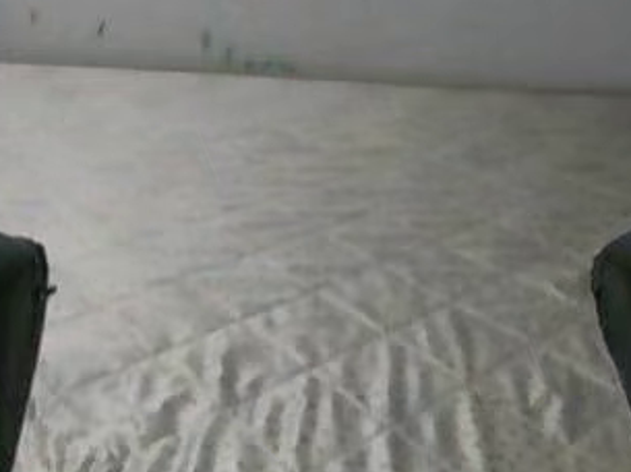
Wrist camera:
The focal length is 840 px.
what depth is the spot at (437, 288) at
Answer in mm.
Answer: 854 millimeters
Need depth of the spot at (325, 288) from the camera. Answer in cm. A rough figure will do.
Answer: 84 centimeters
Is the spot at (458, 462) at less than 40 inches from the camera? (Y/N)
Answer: Y
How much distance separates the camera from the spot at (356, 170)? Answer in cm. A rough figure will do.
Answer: 108 centimeters
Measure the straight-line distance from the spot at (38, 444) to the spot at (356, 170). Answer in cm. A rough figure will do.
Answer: 58 centimeters
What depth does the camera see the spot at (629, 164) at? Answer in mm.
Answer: 1144 millimeters
